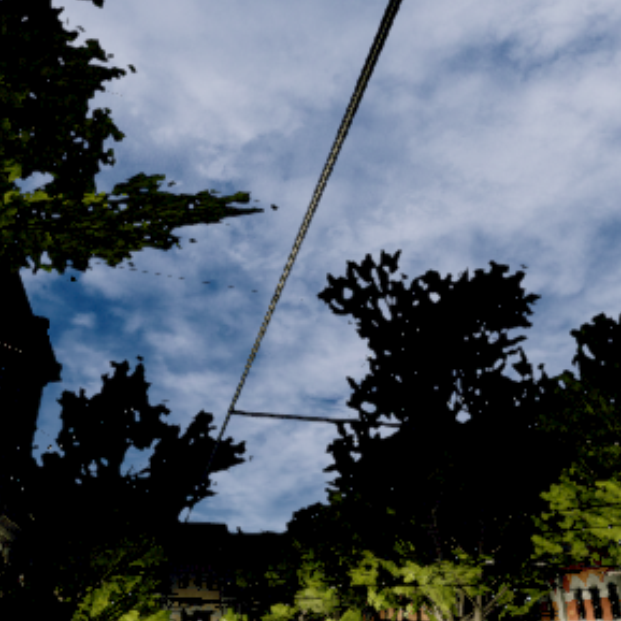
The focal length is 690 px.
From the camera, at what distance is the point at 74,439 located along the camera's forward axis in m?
21.1

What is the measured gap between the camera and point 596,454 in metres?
14.8

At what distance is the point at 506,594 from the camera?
2139cm

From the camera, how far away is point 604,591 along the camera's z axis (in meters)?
22.8

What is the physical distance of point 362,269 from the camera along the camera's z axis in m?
26.2

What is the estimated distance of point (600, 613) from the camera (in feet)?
76.3

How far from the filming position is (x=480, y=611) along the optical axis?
72.2 ft

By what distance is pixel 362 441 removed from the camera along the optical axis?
1041 inches

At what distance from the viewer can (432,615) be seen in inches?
928
